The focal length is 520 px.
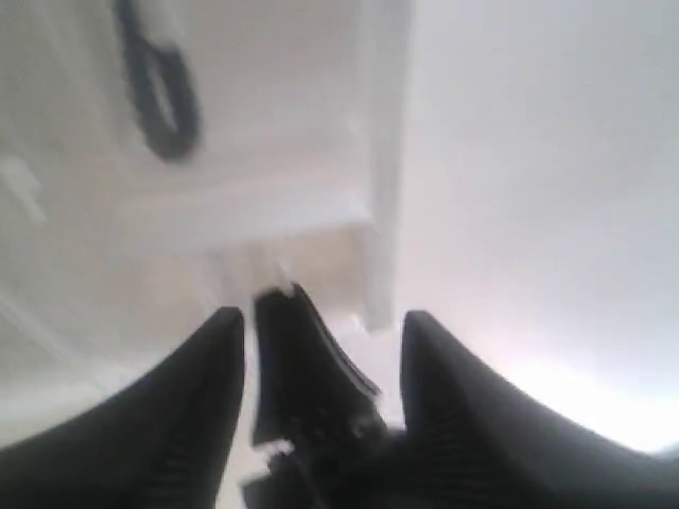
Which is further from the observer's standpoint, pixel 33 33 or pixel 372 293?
pixel 372 293

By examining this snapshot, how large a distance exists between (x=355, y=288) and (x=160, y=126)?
5.73 inches

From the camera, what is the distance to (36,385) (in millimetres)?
298

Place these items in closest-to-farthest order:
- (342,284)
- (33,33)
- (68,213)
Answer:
(33,33) → (68,213) → (342,284)

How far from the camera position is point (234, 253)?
24.6 cm

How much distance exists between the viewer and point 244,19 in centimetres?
15.9

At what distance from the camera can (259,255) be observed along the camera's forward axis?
251 millimetres

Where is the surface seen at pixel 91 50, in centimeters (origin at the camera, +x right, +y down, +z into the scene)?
(-7.3, -5.4, 15.8)

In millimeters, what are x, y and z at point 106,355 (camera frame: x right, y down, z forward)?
(-129, 70, 293)

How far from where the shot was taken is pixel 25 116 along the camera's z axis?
6.69 inches

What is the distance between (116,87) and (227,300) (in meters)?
0.13

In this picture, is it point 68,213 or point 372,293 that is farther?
point 372,293

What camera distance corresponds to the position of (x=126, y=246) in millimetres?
228

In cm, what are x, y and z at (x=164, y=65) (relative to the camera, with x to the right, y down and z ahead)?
(-5.4, -5.2, 16.6)

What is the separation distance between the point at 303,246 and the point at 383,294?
0.225 ft

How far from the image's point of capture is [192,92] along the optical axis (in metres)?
0.17

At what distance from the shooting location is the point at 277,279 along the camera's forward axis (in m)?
0.27

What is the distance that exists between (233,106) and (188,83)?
17 millimetres

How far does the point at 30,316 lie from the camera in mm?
254

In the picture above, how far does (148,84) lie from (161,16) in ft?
0.08

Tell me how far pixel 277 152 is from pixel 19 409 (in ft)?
0.81

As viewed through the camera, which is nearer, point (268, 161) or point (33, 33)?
point (33, 33)

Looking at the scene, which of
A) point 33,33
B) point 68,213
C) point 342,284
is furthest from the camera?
point 342,284
